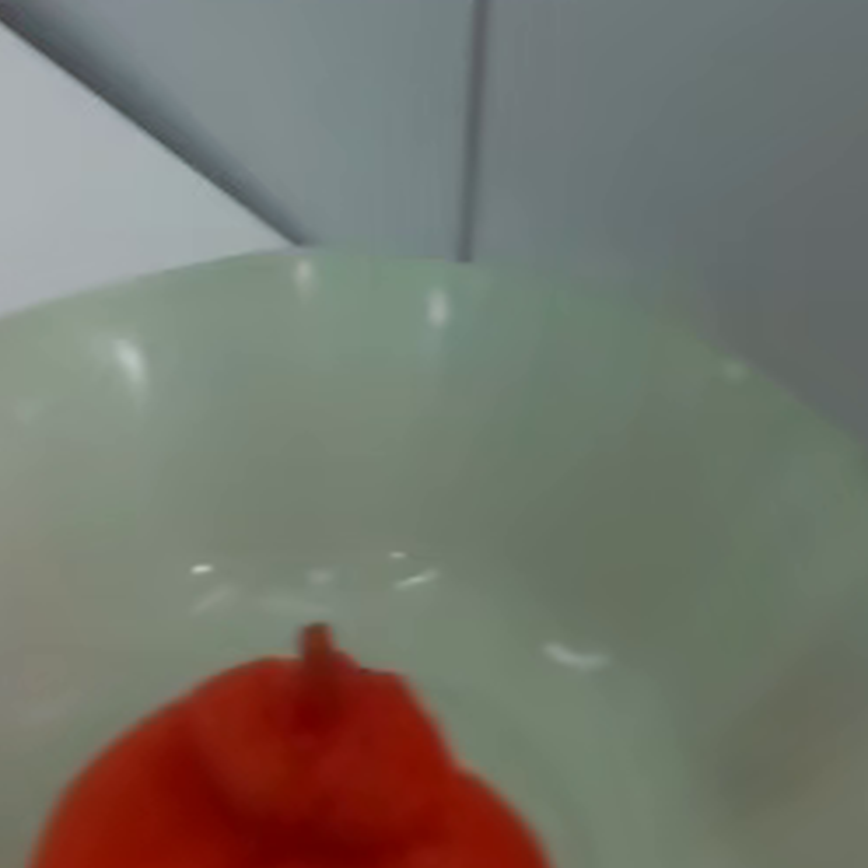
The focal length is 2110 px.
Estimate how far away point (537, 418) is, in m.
0.42
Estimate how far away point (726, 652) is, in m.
0.39
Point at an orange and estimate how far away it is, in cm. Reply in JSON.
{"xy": [295, 859], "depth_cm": 31.2}
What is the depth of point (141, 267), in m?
0.50
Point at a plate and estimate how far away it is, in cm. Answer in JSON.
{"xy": [736, 561], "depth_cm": 39.7}
